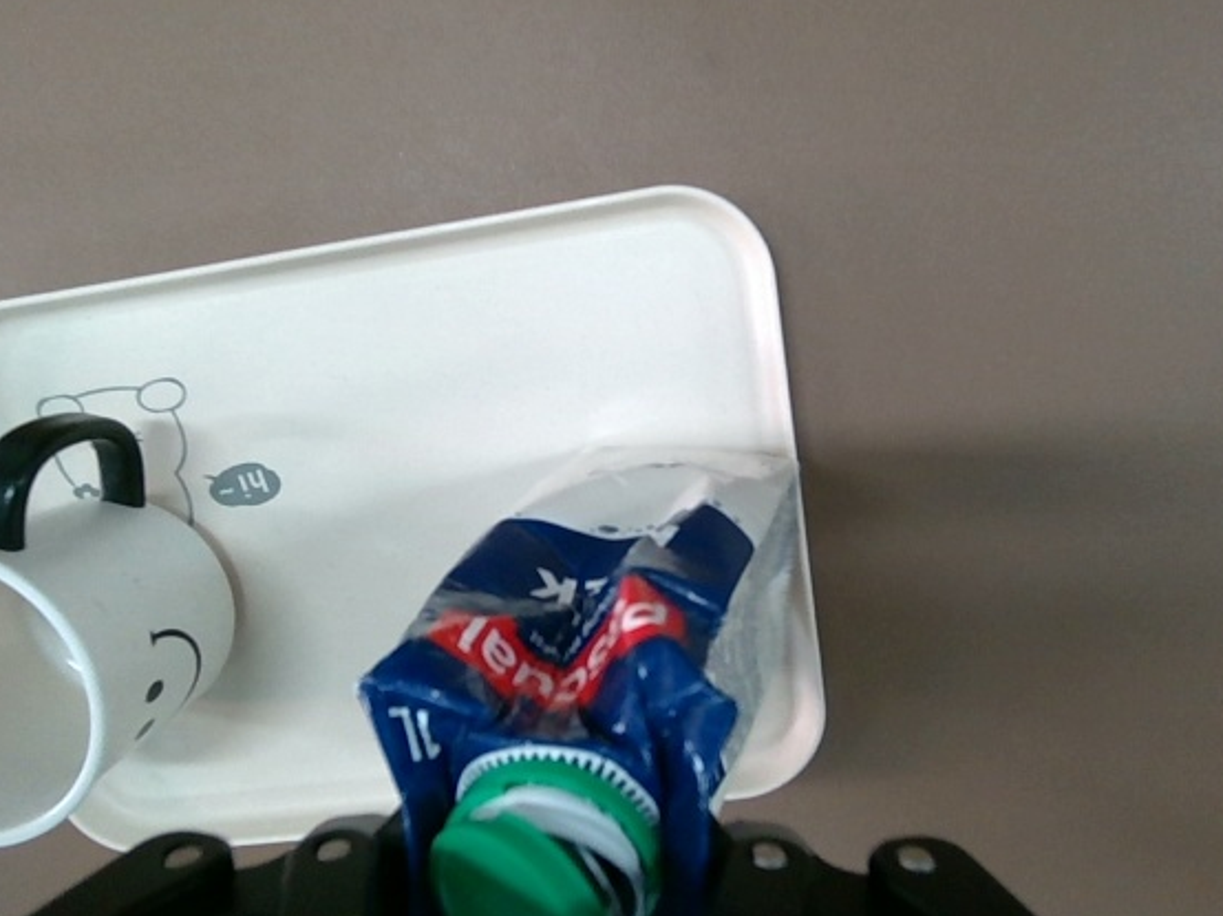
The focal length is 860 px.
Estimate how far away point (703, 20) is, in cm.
27.6
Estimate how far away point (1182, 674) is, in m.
0.31
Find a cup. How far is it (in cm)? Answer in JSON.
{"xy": [69, 630], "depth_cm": 22.4}
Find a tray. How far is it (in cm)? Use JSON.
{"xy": [343, 405], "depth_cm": 30.2}
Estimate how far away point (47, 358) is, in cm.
30.7
